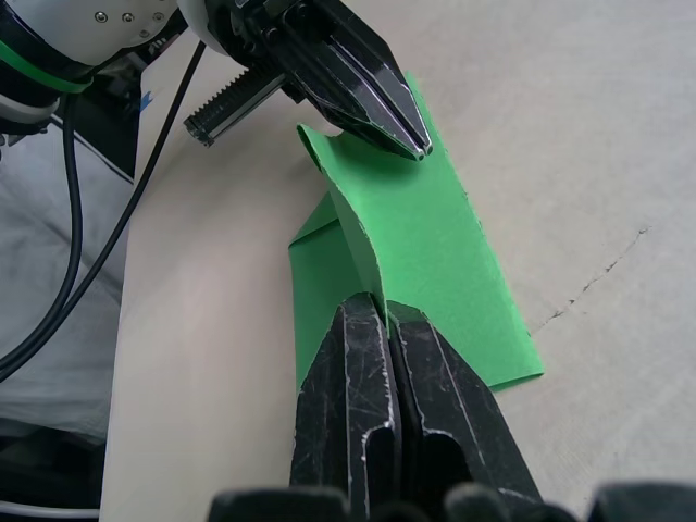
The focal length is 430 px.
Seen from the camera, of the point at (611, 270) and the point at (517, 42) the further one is the point at (517, 42).
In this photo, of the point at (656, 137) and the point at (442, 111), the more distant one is the point at (442, 111).
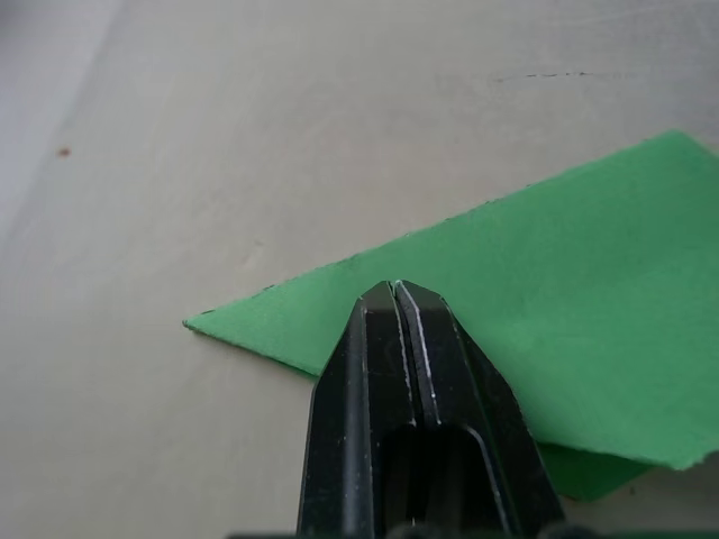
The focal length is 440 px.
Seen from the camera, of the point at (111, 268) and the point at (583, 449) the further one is the point at (111, 268).
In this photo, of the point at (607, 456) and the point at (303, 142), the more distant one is the point at (303, 142).
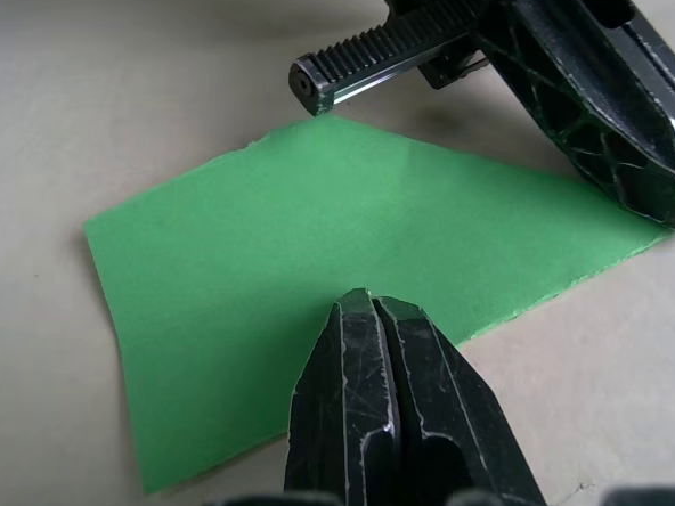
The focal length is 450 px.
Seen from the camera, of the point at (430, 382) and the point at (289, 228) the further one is the point at (289, 228).
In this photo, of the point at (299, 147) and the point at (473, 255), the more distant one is the point at (299, 147).
